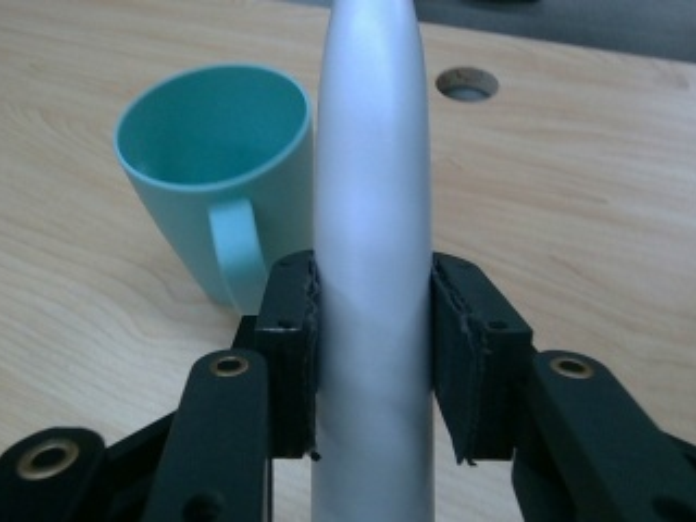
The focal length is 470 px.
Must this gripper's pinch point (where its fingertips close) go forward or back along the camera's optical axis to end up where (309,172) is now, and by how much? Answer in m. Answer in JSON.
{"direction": "forward", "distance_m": 0.097}

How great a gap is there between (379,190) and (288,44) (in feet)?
1.270

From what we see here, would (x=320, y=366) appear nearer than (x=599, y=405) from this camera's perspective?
No

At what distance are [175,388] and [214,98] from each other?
14.6 cm

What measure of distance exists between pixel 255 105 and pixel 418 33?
0.156m

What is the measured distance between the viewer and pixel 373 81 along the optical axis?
0.091 metres

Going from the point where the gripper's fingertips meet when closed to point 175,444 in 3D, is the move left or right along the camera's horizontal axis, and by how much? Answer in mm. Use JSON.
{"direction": "left", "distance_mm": 25}

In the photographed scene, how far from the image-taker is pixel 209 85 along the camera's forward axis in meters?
0.229

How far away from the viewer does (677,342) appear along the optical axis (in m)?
0.242

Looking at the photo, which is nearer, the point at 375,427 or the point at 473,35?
the point at 375,427

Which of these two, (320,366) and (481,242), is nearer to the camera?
(320,366)

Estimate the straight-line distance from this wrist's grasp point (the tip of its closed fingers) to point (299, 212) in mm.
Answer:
109

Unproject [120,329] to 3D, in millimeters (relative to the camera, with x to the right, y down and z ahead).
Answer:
(-125, 38, 254)

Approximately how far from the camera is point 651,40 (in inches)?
54.35

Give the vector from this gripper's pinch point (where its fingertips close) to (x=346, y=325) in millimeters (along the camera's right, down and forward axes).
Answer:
(-5, 6, -22)

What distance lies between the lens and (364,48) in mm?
92

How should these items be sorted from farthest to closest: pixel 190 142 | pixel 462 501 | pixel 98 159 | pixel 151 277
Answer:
pixel 98 159 → pixel 151 277 → pixel 190 142 → pixel 462 501

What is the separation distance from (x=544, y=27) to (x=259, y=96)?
1509 millimetres

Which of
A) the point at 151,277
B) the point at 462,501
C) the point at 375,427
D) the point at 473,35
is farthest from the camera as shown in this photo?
the point at 473,35

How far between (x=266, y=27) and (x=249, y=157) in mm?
253

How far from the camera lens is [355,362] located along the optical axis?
0.090 meters

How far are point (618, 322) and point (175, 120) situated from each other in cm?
24.8

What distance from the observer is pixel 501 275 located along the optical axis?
27.0 centimetres

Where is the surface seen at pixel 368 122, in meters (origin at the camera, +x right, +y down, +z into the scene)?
(0.004, -0.027, 0.091)

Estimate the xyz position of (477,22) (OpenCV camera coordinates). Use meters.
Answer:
(0.400, -0.740, 1.476)

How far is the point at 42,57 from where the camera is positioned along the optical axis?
43.3 centimetres

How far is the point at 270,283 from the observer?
89 mm
